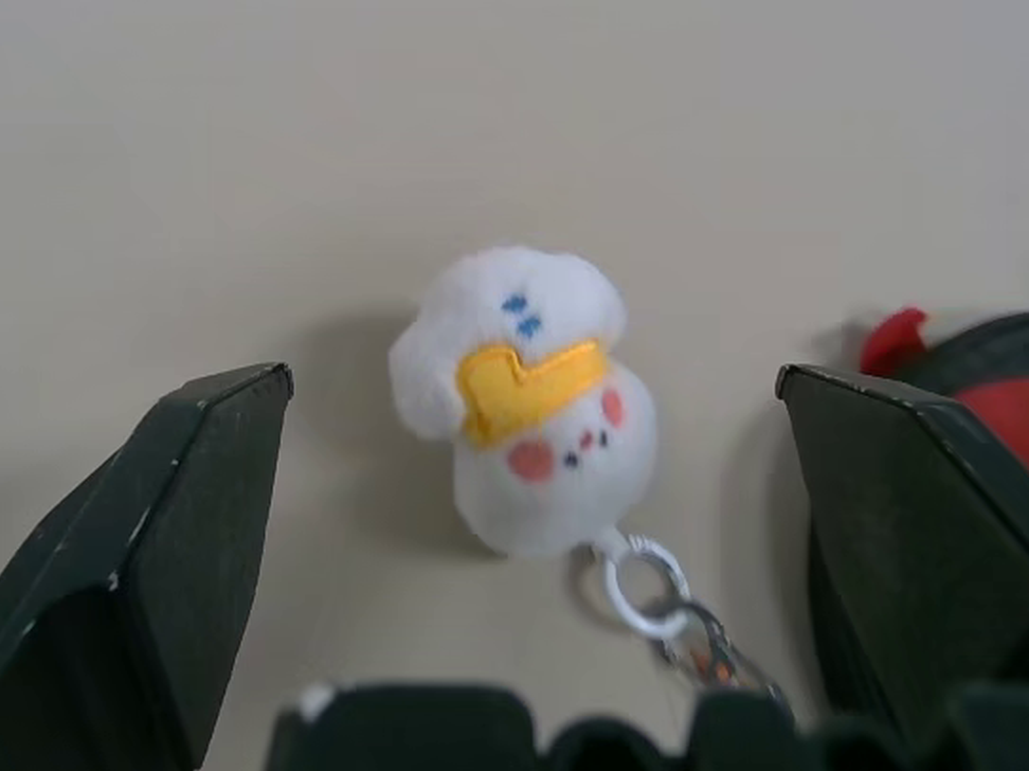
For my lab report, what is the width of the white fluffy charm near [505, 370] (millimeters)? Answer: 45
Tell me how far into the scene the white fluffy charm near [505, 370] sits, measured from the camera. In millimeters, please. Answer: 140
